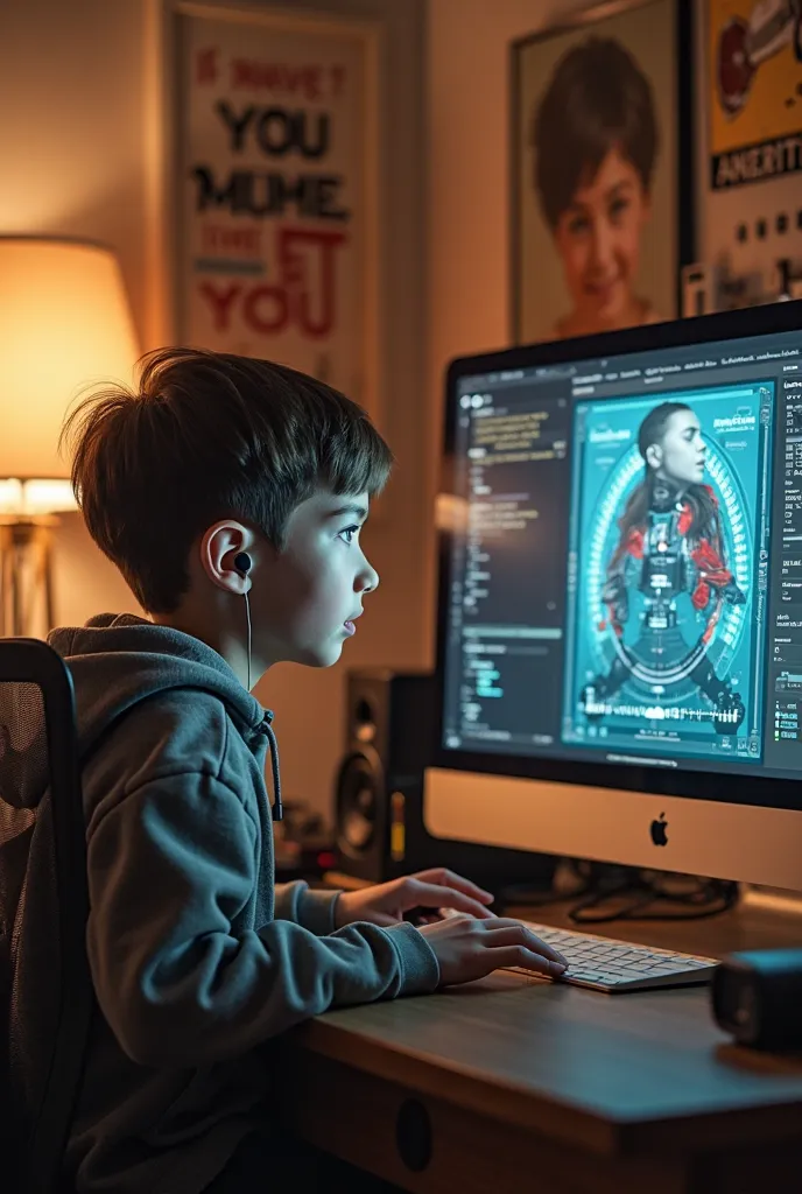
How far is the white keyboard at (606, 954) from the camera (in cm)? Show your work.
Edge pixels: (523, 924), (719, 963)
Real span ≈ 16.8 cm
Span in the image = sqrt((719 - 523)^2 + (963 - 924)^2) = 200 px
Focal length ≈ 1560 px
Depth = focal length * real span / span in the image = 1560 * 16.8 / 200 = 131.0 cm
